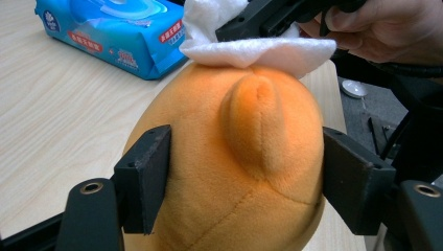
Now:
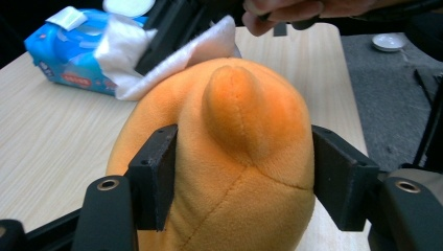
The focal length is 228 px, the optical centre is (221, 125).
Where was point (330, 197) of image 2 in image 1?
on the gripper
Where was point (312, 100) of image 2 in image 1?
hidden
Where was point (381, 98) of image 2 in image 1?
hidden
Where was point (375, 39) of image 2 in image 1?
[344, 83]
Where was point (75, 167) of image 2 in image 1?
[75, 131]
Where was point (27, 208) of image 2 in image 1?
[15, 162]
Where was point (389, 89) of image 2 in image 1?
[347, 129]
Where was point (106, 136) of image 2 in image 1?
[111, 107]
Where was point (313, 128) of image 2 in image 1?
on the gripper
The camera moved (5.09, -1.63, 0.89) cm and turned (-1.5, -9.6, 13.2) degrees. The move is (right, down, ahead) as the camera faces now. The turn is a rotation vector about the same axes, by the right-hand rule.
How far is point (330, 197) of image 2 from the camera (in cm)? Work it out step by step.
In image 1: it moves with the camera, so can't triangulate
Estimated depth: about 7.9 cm
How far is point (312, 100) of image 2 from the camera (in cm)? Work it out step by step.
In image 1: hidden, so can't triangulate
Estimated depth: about 24.4 cm
